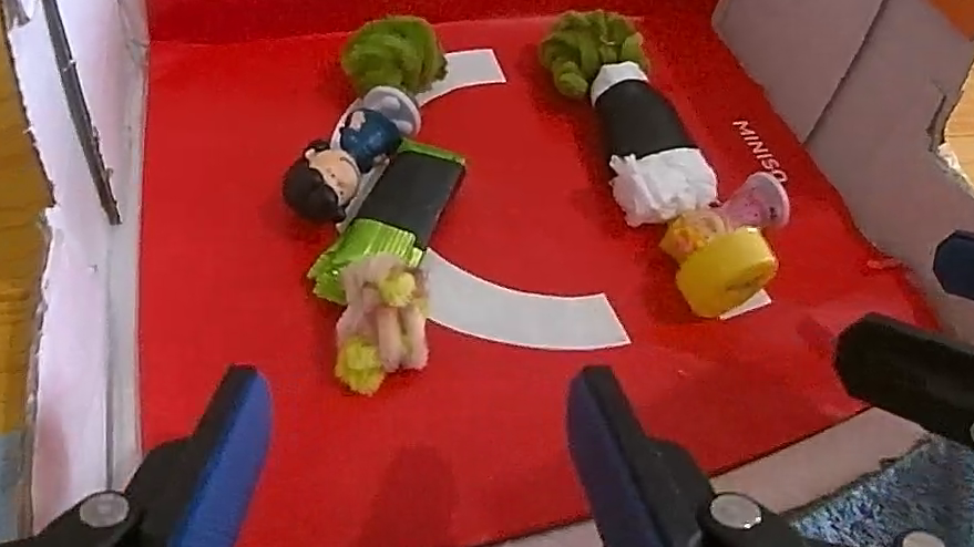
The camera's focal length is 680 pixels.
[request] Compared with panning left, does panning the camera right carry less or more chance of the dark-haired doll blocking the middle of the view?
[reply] Less.
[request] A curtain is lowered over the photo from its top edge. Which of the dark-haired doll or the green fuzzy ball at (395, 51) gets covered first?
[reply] The green fuzzy ball.
